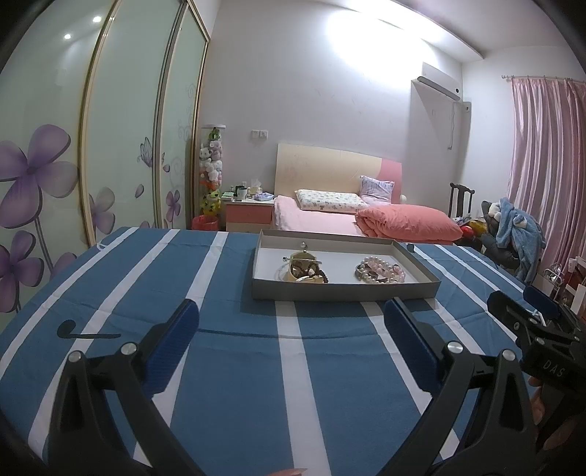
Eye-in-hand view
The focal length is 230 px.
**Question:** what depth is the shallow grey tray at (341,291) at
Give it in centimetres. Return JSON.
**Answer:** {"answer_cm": 31.8}

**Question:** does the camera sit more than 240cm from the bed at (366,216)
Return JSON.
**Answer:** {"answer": false}

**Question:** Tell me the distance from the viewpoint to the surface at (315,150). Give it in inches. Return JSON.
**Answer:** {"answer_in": 87.4}

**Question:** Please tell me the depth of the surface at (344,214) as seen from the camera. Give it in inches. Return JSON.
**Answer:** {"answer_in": 79.2}

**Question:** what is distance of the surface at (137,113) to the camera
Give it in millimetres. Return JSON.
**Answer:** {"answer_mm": 941}

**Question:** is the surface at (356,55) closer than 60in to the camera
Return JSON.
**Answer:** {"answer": false}

